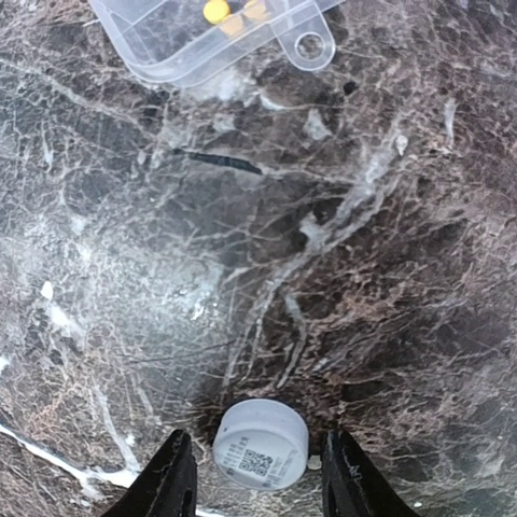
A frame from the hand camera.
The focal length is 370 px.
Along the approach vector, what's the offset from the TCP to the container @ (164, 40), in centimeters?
3 centimeters in the pointing direction.
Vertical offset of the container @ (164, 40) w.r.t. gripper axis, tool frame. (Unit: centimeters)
Should be 10 centimeters up.
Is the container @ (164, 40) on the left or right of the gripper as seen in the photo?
Left, as far as I can tell.
